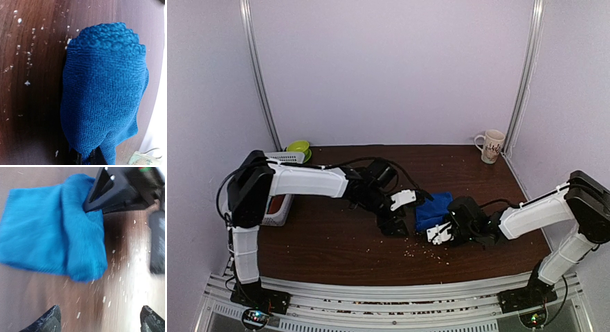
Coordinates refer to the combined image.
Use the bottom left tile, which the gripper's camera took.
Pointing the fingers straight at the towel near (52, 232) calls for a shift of 7.3 centimetres left and 4.8 centimetres up.
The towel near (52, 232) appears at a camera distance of 16.2 centimetres.
